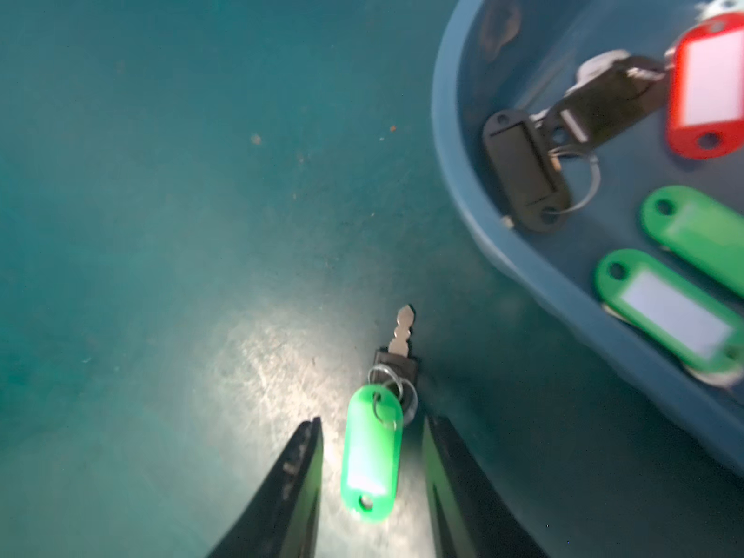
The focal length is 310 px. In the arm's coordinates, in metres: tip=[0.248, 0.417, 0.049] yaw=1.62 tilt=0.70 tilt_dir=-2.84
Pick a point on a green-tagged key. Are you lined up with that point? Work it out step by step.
Green-tagged key: at (371, 464)
Where the gripper would land if lowered vertically: (388, 434)
Offset right in the image ≈ -0.005 m
Offset up in the image ≈ -0.009 m
Image right, in the arm's axes = (cos(yaw), sin(yaw)) = (cos(1.62), sin(1.62)) = (-0.049, 0.999)
Image up, in the arm's axes = (-sin(yaw), cos(yaw)) = (-0.999, -0.049)
Move = offset right * image right + offset up * image up = -0.005 * (-0.049, 0.999) + (-0.009) * (-0.999, -0.049) = (0.009, -0.005) m
New position = tip + move = (0.248, 0.417) + (0.009, -0.005) = (0.257, 0.412) m
Distance to move = sqrt(0.009^2 + (-0.005)^2) = 0.010 m
Lined up (within 0.02 m)? 0.010 < 0.02, so yes
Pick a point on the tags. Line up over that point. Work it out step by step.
Tags: at (712, 87)
Where the gripper would land if lowered vertically: (388, 434)
Offset right in the image ≈ 0.118 m
Offset up in the image ≈ 0.115 m
Image right, in the arm's axes = (cos(yaw), sin(yaw)) = (cos(1.62), sin(1.62)) = (-0.049, 0.999)
Image up, in the arm's axes = (-sin(yaw), cos(yaw)) = (-0.999, -0.049)
Move = offset right * image right + offset up * image up = 0.118 * (-0.049, 0.999) + 0.115 * (-0.999, -0.049) = (-0.121, 0.112) m
New position = tip + move = (0.248, 0.417) + (-0.121, 0.112) = (0.127, 0.529) m
Distance to move = sqrt((-0.121)^2 + 0.112^2) = 0.165 m
Lined up to begin with (within 0.02 m)? 0.165 >= 0.02, so no
